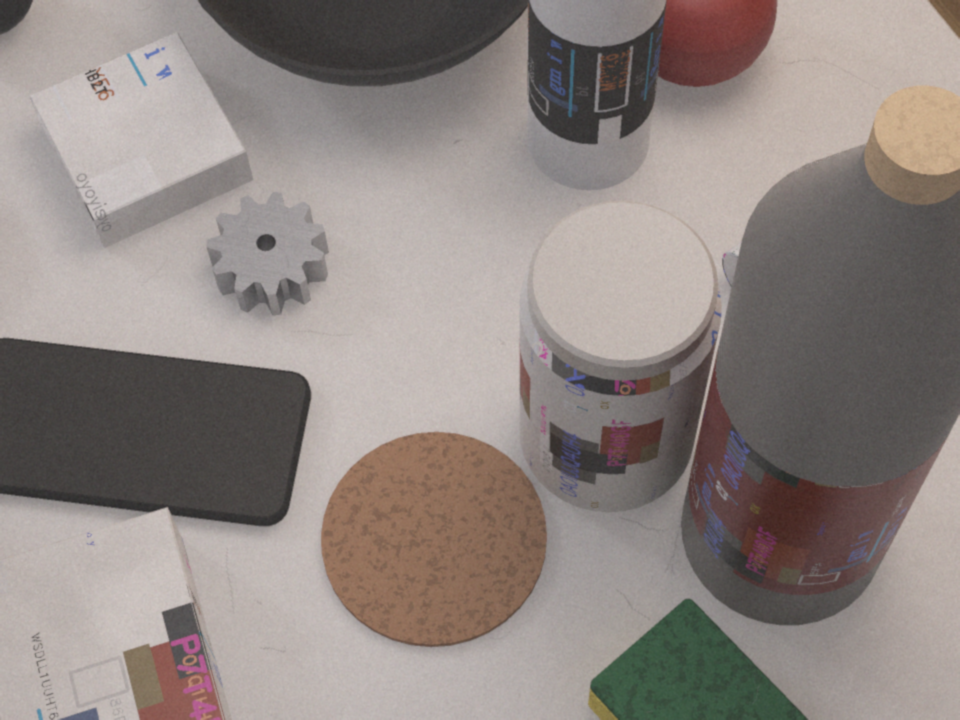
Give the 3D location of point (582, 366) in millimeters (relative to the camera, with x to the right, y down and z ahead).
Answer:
(38, 2, 662)

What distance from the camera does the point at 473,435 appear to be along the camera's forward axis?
800 millimetres

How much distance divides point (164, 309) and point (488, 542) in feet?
0.632

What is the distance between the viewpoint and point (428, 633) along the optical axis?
0.755 meters

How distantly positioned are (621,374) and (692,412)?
6.9 centimetres

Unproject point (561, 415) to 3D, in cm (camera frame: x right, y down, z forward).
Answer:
(3.2, 2.2, 70.3)

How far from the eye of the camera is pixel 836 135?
86.7 cm

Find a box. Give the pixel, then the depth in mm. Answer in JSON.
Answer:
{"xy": [142, 139], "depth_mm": 842}

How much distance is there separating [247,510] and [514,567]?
119 millimetres

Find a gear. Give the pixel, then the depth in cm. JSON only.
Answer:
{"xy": [268, 253], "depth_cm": 82.1}

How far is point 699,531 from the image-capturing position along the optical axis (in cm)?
73.3

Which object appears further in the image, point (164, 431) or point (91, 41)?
point (91, 41)

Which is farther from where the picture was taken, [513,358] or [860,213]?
[513,358]

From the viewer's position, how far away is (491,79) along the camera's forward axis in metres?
0.886

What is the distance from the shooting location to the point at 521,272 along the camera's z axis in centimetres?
83.7

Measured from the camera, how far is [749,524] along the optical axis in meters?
0.677

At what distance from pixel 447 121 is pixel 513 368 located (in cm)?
14.0

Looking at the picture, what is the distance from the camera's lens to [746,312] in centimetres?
56.9

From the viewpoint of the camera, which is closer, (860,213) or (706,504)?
(860,213)
